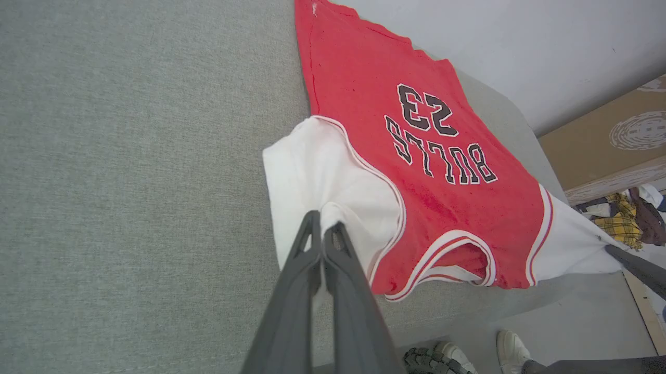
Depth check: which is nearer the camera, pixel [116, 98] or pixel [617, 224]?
Closer: pixel [116, 98]
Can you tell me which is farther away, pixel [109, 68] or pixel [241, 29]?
Pixel [241, 29] is the farther one.
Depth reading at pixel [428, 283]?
Looks like 27.9 centimetres.
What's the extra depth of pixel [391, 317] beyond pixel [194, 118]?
By about 4.6 centimetres.
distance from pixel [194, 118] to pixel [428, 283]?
Straight line: 28.0 centimetres.
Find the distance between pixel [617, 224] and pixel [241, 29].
The distance is about 170.2 centimetres.
